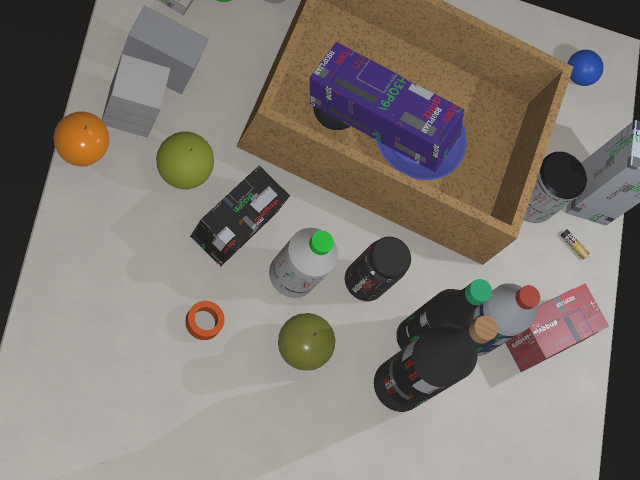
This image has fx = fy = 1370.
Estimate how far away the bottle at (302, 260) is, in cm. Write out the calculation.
Actual size ≈ 6.5 cm
Endpoints: (286, 245), (321, 279)
Apparent size = √((321 - 286)² + (279 - 245)²) = 49 px
Depth = focal length · actual size / apparent size = 1370 · 6.5 / 49 = 181.7 cm
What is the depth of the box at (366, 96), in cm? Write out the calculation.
Actual size ≈ 21.7 cm
Endpoints: (315, 69), (454, 143)
Apparent size = √((454 - 315)² + (143 - 69)²) = 157 px
Depth = focal length · actual size / apparent size = 1370 · 21.7 / 157 = 189.4 cm
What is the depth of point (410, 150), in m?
1.876
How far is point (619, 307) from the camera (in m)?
2.999
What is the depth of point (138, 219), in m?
1.868
